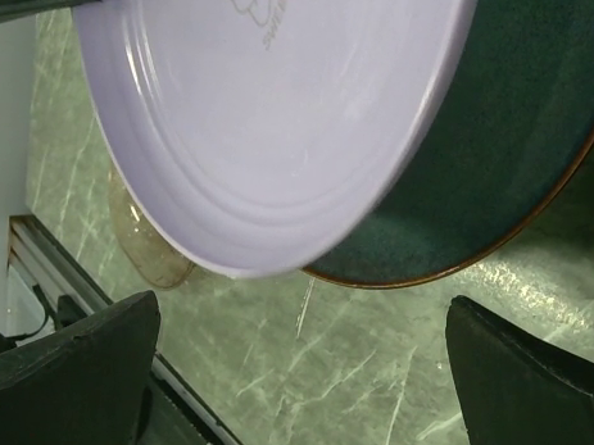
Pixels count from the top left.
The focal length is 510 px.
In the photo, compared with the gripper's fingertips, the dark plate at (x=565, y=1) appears higher.
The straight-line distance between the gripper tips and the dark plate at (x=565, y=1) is 12.6 cm.
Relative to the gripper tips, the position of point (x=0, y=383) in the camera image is lower.
